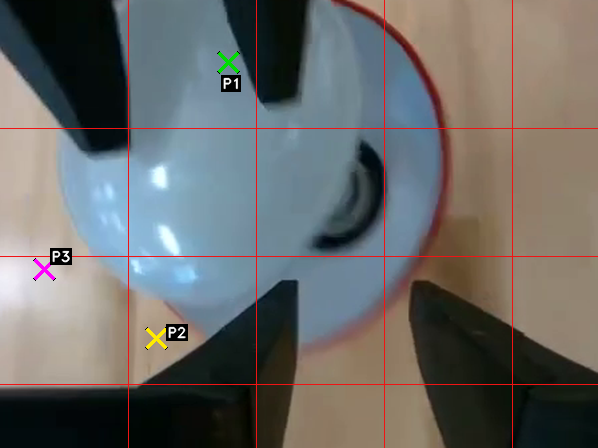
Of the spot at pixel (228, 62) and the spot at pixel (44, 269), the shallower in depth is the spot at pixel (228, 62).
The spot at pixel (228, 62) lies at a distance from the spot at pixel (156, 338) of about 22.6 cm.
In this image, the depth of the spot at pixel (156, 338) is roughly 28.5 cm.
